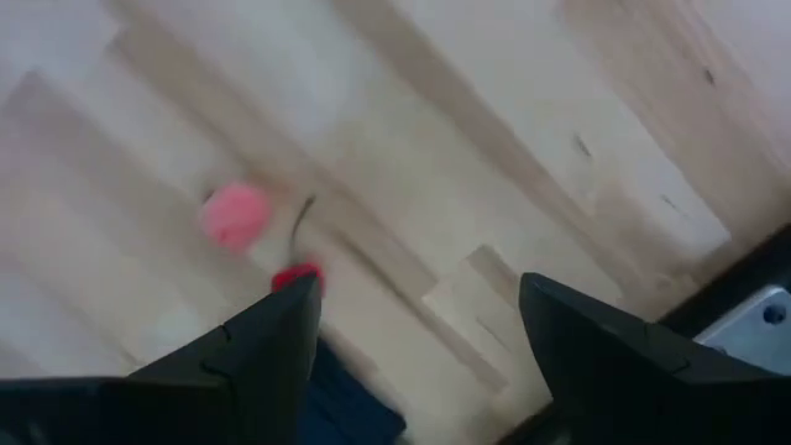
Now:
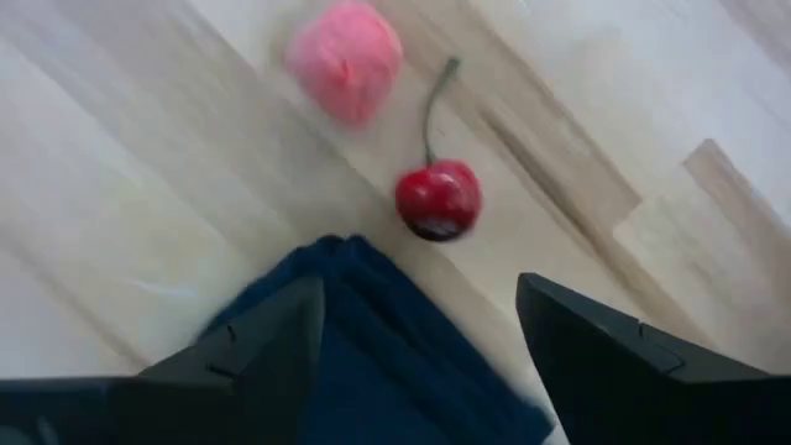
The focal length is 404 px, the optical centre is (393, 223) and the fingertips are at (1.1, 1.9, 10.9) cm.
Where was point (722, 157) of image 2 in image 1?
[494, 254]
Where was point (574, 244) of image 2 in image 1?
[397, 307]
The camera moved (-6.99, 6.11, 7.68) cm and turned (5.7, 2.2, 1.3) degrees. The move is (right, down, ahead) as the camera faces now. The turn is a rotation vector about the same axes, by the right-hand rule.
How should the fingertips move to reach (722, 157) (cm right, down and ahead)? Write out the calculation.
Match in image 1: (494, 254)
Lens distortion: small
Without the rotation = (494, 254) rotated by (-5.7, -2.2, -1.3) degrees = (480, 292)
Shift in x = 480 - 722 = -242 px
Pixels from centre = 480 - 393 = 87 px
Depth = (focal length * move right - pixels from centre * move ahead) / shift = (404 * (-6.99) - 87 * 7.68) / (-242) = (-2823.96 - 668.16) / (-242) = -3492.12 / (-242) = 14.4 cm
Right of the camera: about 11.9 cm
Down from the camera: about -2.4 cm
Offset = (right, down, depth) - fingertips = (11.9, -2.4, 14.4) - (1.1, 1.9, 10.9) = (10.8, -4.3, 3.5) cm
Would closing now pinch that exact spot? no
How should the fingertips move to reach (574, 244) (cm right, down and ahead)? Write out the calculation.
Match in image 1: (397, 307)
Lens distortion: small
Without the rotation = (397, 307) rotated by (-5.7, -2.2, -1.3) degrees = (384, 350)
Shift in x = 384 - 574 = -190 px
Pixels from centre = 384 - 393 = -9 px
Depth = (focal length * move right - pixels from centre * move ahead) / shift = (404 * (-6.99) - (-9) * 7.68) / (-190) = (-2823.96 - (-69.12)) / (-190) = -2754.84 / (-190) = 14.5 cm
Right of the camera = (x - centre x) * depth / focal length = (574 - 393) * 14.5 / 404 = 6.5 cm
Down from the camera = (y - centre y) * depth / focal length = (244 - 223) * 14.5 / 404 = 0.8 cm
Offset = (right, down, depth) - fingertips = (6.5, 0.8, 14.5) - (1.1, 1.9, 10.9) = (5.4, -1.1, 3.6) cm
Would closing now pinch that exact spot? no
